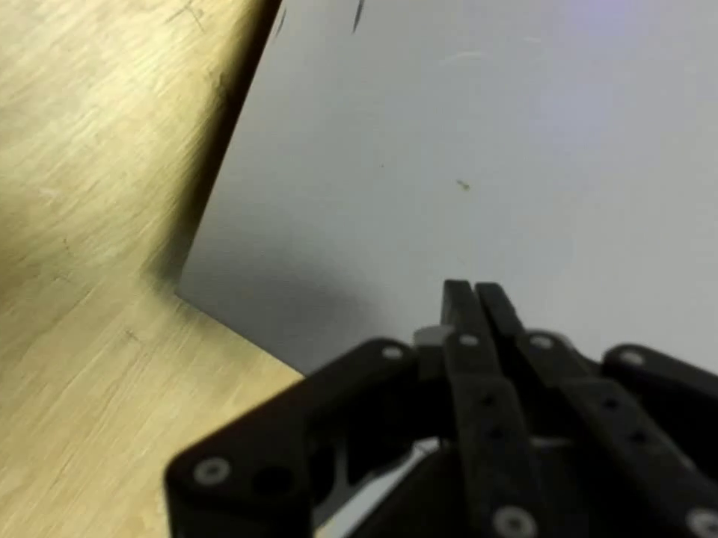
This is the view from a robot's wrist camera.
### Which is closer to the camera if you compare point (114, 511) and point (556, 342)? Tell me briefly.
Depth-wise, of point (114, 511) and point (556, 342), the nearer is point (556, 342).

### Which is closer to the camera if you compare point (51, 314) and point (175, 388)? Tell me briefly.
Depth-wise, of point (51, 314) and point (175, 388), the nearer is point (51, 314).

### Which is closer to the camera if you compare point (75, 38) and point (489, 468)? Tell me briefly.
Depth-wise, of point (75, 38) and point (489, 468), the nearer is point (489, 468).

### Depth estimate for point (69, 199), please. Tell me briefly.
The z-distance from the camera to point (69, 199) is 285 mm.

